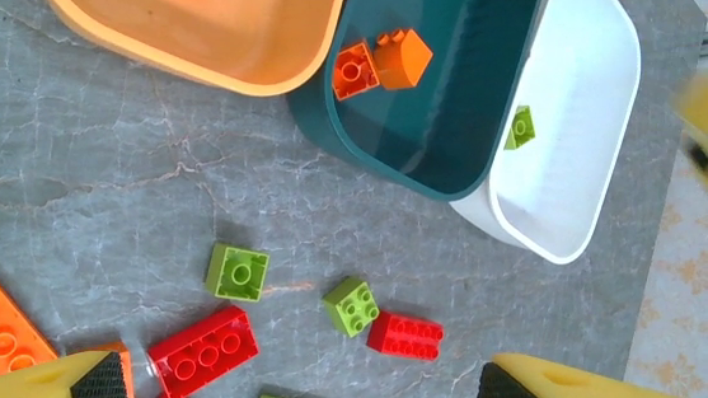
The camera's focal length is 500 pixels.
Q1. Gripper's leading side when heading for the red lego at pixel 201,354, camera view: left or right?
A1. left

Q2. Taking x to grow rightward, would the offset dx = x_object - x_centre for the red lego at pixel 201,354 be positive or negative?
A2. negative

